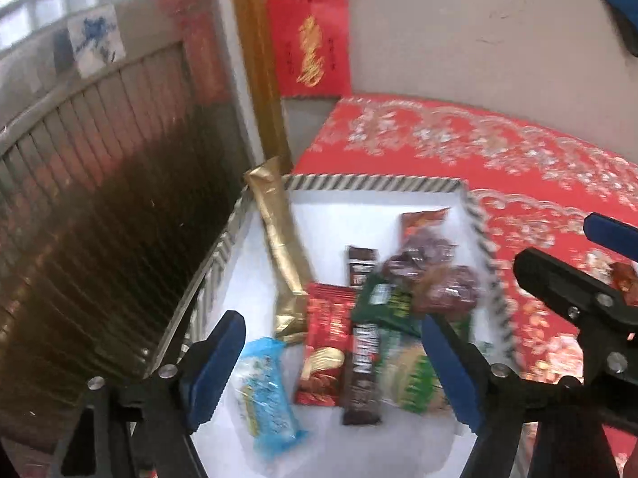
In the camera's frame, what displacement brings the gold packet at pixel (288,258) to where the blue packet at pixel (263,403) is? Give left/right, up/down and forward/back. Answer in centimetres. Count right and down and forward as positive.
(-1.0, +8.6, -6.0)
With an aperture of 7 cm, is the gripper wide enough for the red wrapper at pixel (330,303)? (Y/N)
Y
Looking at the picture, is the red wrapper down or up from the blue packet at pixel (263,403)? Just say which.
up
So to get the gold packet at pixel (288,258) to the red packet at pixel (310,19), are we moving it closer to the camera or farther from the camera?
farther
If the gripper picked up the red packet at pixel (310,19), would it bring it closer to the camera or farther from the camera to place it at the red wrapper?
closer
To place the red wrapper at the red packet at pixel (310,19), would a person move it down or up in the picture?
up
